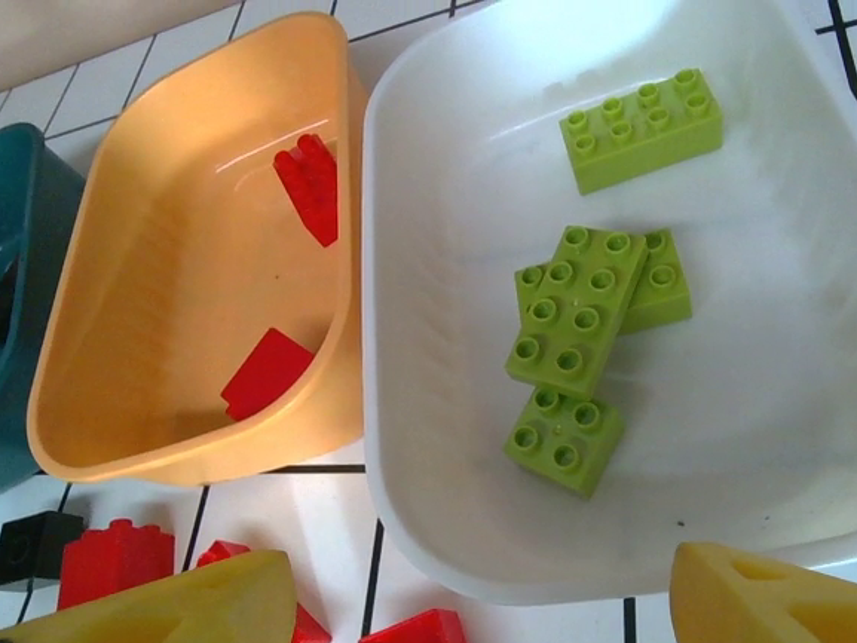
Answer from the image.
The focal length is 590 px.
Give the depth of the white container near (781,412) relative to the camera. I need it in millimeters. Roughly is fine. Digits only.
202
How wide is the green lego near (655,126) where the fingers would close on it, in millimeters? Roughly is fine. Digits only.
36
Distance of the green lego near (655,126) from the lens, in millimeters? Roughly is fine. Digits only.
244
